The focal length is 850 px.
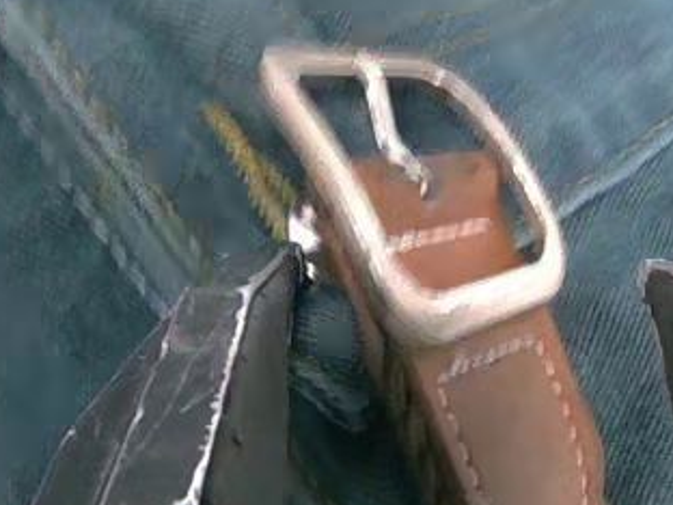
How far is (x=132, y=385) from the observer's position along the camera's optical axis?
0.236 ft

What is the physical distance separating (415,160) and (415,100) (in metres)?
0.02

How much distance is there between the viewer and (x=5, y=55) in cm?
10.9

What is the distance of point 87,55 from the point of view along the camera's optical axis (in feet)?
0.36

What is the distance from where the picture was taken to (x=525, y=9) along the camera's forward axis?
0.486 ft

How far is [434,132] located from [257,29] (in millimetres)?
31

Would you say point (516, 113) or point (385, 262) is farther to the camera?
point (516, 113)

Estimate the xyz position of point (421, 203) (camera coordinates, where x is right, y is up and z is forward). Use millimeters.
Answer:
(11, 6, 108)

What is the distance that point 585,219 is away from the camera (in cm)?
13.4

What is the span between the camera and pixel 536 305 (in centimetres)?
10.9

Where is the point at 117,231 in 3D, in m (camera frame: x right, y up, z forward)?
(-0.027, 0.003, 0.109)

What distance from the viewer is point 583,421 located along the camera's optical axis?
10.6cm

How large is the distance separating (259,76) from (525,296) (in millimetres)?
47

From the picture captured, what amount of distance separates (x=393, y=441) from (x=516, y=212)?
41 mm

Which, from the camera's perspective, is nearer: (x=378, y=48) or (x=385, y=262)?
(x=385, y=262)

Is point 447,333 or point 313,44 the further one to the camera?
point 313,44

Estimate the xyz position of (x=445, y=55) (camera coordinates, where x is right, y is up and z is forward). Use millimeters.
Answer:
(19, 33, 139)

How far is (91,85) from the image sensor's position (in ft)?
0.36

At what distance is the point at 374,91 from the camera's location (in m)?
0.12

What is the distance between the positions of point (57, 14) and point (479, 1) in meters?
0.07

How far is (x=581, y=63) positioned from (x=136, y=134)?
79 millimetres
